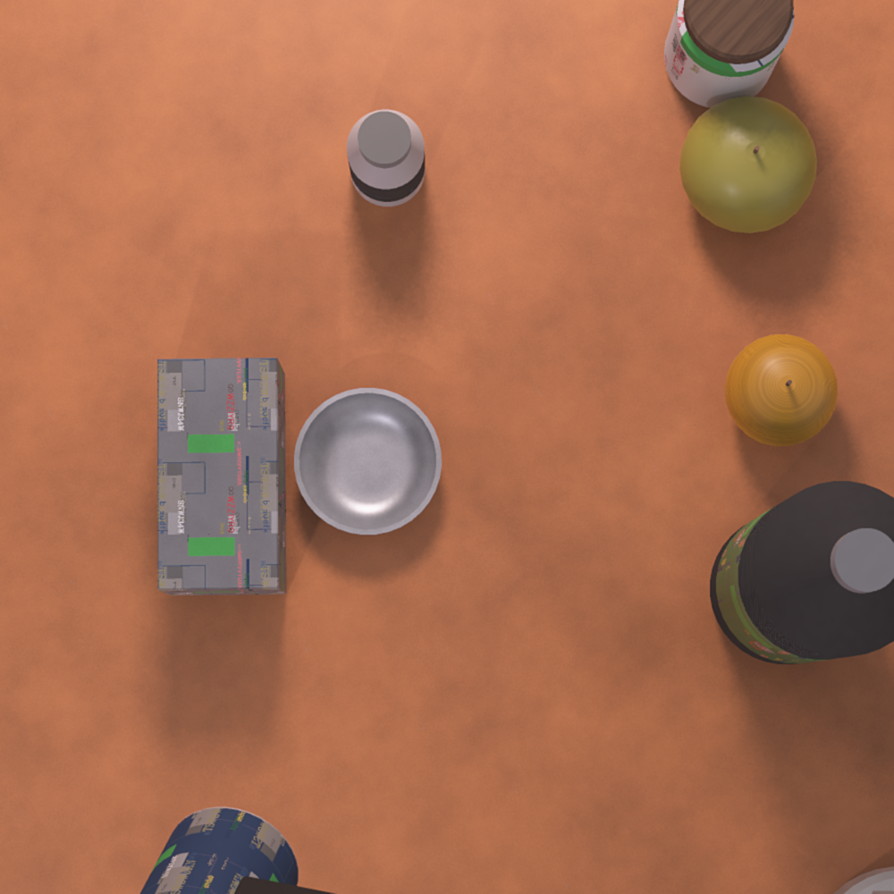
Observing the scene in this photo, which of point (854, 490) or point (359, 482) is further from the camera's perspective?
point (359, 482)

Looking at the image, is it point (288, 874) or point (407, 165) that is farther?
point (407, 165)

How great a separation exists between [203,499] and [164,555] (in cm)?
3.8

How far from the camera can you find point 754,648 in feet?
4.96

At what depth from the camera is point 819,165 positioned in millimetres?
1604

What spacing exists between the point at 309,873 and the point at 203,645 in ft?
0.48

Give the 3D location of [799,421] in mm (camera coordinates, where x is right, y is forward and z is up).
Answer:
(201, 1537, 14)

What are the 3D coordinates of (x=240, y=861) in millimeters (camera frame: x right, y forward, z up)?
(-96, 1260, -193)

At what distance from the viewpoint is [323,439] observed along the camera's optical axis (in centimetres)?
158.1

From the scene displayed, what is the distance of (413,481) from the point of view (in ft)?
5.18

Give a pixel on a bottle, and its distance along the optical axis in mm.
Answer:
(810, 577), 1308 mm

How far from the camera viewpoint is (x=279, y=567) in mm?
1514

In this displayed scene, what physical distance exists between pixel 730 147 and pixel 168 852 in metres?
0.53

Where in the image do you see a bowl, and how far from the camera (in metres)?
[367,460], 1.583 metres

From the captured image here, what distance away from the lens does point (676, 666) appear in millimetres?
1576

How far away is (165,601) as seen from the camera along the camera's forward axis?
157.9cm

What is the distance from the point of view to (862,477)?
1586 mm

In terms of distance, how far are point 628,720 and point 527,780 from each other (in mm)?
68
